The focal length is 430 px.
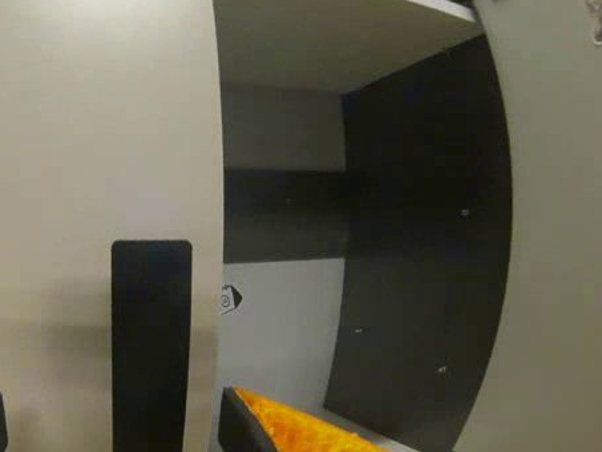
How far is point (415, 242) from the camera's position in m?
0.426

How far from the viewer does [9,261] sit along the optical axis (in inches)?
5.62

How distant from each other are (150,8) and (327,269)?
0.436 metres

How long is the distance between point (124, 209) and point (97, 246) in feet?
0.070

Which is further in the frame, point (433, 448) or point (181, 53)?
point (433, 448)

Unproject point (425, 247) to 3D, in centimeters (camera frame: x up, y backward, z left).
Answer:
(-2.4, -41.1, -12.6)

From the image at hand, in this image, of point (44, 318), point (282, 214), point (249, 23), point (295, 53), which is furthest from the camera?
point (282, 214)

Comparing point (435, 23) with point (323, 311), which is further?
point (323, 311)

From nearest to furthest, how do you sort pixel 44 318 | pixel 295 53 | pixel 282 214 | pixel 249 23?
pixel 44 318 < pixel 249 23 < pixel 295 53 < pixel 282 214

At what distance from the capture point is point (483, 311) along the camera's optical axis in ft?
1.084

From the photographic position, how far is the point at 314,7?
27.8 cm

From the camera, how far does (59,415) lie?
0.155 metres

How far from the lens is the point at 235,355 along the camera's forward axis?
1.674ft

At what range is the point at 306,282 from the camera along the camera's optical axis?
1.779ft

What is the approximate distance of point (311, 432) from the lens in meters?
0.121

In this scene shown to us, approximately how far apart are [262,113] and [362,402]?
41.4 centimetres

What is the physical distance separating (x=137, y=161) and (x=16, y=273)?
75 millimetres

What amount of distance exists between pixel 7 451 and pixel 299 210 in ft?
1.427

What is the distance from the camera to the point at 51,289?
152 mm

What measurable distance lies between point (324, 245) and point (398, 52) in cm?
28.1

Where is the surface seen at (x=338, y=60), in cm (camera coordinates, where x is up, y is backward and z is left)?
(18.3, -40.2, -5.0)

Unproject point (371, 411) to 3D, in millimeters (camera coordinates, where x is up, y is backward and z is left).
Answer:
(-241, -465, -104)

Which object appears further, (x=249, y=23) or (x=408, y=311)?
(x=408, y=311)
